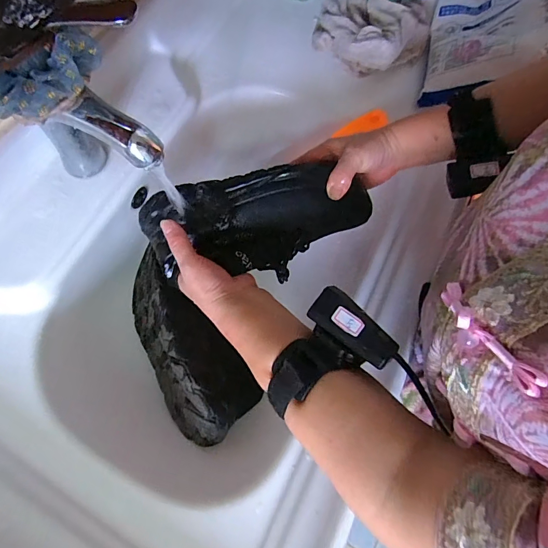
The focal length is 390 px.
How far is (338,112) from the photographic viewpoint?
0.533 meters

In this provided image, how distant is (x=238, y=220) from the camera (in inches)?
15.80

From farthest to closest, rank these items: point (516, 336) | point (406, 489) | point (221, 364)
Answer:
point (221, 364), point (406, 489), point (516, 336)

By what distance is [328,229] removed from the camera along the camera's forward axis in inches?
17.05

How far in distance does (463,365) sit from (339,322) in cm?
11.3

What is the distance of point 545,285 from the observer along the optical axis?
19.7 cm

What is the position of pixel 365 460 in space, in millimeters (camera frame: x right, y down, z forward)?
(55, 112, 263)

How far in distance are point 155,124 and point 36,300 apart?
0.250m

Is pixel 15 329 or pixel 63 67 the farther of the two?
pixel 15 329

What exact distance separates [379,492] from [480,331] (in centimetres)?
11.7

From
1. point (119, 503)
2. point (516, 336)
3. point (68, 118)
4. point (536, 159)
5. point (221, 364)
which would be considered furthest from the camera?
point (221, 364)

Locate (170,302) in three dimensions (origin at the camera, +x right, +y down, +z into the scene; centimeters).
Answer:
(-11.8, 2.8, 43.5)

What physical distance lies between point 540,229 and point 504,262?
0.025 metres

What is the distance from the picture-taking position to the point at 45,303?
399mm

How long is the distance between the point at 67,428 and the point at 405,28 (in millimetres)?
623

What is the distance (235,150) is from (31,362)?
0.378 meters

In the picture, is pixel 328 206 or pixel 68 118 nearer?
pixel 68 118

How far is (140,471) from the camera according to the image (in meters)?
0.393

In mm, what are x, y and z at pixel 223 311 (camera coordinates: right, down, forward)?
(-47, 30, 354)

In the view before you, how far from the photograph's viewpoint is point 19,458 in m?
0.369

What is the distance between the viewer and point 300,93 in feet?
1.723

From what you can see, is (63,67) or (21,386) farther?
(21,386)

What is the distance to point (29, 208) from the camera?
15.34 inches
